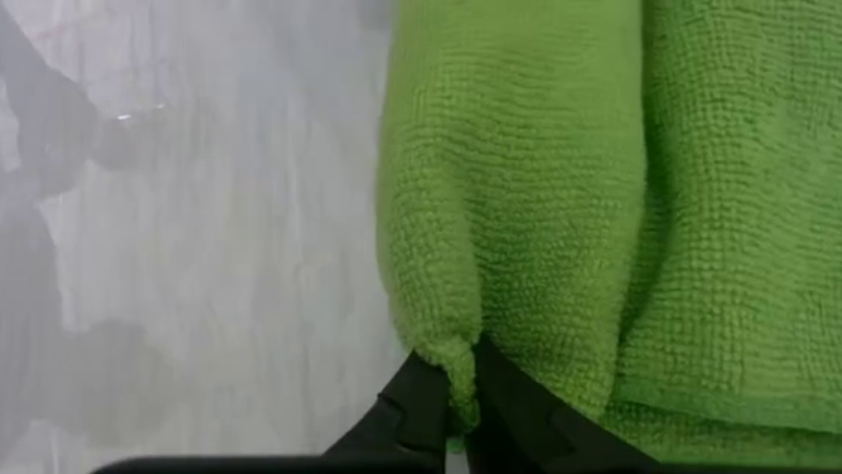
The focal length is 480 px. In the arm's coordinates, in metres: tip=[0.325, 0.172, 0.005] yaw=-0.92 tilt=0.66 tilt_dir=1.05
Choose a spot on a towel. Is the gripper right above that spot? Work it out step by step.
Towel: at (533, 195)
Going straight down, the gripper lands at: (467, 356)
Offset right in the image ≈ 0.019 m
Offset up in the image ≈ 0.032 m
Image right, in the arm's axes = (cos(yaw), sin(yaw)) = (cos(-0.92), sin(-0.92)) = (0.606, -0.796)
Image up, in the arm's axes = (-sin(yaw), cos(yaw)) = (0.796, 0.606)
Move = offset right * image right + offset up * image up = 0.019 * (0.606, -0.796) + 0.032 * (0.796, 0.606) = (0.037, 0.004) m
New position = tip + move = (0.325, 0.172) + (0.037, 0.004) = (0.362, 0.176) m
Distance to move = sqrt(0.037^2 + 0.004^2) = 0.037 m
Lined up (within 0.02 m)? 0.037 >= 0.02, so no
